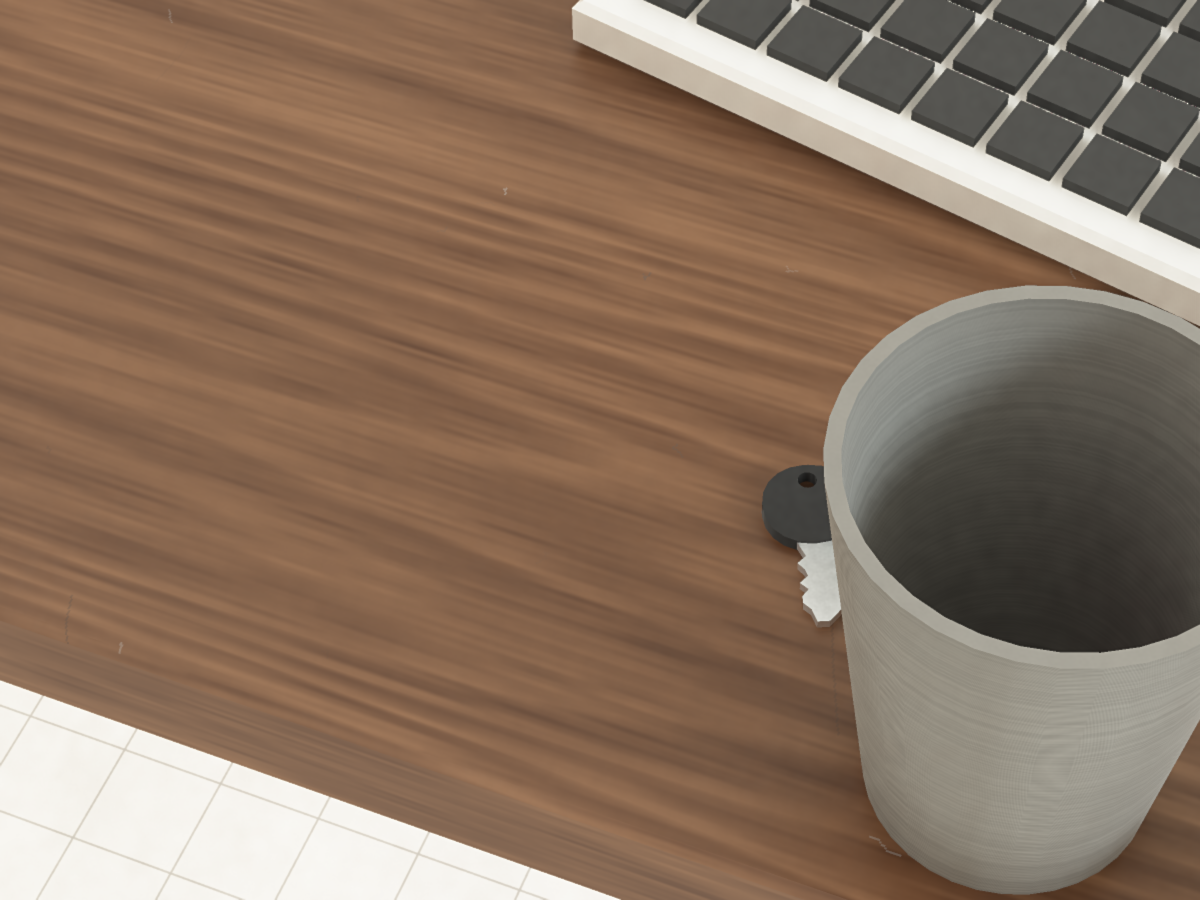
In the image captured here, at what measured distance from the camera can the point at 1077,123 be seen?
62.6 cm

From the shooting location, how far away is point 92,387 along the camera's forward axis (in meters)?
0.604

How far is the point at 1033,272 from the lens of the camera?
2.029 feet

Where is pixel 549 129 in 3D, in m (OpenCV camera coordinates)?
(-0.012, -0.074, 0.648)

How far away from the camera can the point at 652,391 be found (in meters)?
0.600

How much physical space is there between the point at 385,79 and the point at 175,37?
5.3cm

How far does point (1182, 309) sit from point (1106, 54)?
0.067 m

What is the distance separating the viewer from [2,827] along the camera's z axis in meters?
1.491

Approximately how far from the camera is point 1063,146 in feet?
2.028

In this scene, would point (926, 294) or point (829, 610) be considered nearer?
point (829, 610)

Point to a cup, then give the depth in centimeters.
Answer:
(1023, 540), 53.2 centimeters

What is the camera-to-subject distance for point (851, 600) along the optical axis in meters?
0.472

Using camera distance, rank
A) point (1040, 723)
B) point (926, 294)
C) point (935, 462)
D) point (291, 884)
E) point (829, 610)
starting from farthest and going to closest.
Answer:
point (291, 884) → point (926, 294) → point (829, 610) → point (935, 462) → point (1040, 723)

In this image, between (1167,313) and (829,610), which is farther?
(829,610)

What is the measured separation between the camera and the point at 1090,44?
637 mm

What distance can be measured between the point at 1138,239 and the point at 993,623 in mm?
105

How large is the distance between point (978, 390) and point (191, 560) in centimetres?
17.3

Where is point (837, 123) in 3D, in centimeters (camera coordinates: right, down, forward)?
(5.4, -7.4, 63.0)
